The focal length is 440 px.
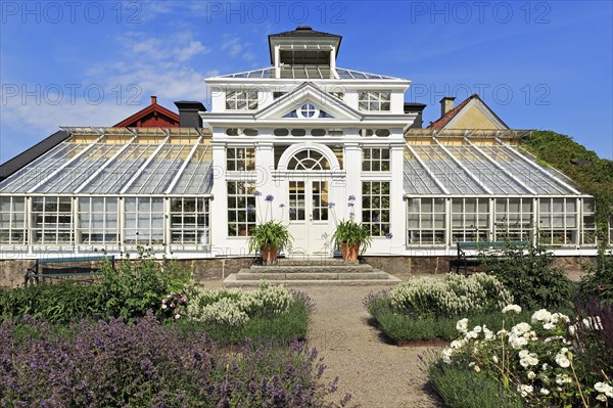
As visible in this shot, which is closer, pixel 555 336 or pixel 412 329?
pixel 555 336

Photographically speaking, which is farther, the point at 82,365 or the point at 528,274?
the point at 528,274

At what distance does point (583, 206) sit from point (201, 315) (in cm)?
1264

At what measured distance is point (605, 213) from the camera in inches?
534

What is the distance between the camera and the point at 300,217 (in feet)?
43.2

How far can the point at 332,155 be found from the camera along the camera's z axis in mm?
13219

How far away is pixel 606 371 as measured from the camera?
150 inches

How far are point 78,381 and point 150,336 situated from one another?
63cm

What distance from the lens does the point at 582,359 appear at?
154 inches

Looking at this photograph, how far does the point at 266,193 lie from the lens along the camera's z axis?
13078 mm

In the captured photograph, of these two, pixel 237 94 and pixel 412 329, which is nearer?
pixel 412 329

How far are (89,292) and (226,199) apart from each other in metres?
6.74

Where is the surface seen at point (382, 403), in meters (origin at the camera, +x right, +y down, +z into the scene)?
(0.76, 1.99, 4.45)

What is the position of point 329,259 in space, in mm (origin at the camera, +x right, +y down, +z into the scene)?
(661, 1587, 12781)

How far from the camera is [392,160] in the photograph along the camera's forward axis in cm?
1332

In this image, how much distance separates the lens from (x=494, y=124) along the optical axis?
24438 mm

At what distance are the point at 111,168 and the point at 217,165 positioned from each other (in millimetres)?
4253

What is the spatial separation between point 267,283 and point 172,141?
1103 centimetres

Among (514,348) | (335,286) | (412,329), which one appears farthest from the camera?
(335,286)

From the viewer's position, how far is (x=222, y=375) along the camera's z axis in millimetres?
3701

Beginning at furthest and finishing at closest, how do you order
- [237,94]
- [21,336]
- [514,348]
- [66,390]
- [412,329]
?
[237,94]
[412,329]
[21,336]
[514,348]
[66,390]

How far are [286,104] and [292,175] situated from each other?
2.06 m

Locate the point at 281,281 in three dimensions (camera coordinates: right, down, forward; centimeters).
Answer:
(-64, 199, 1141)
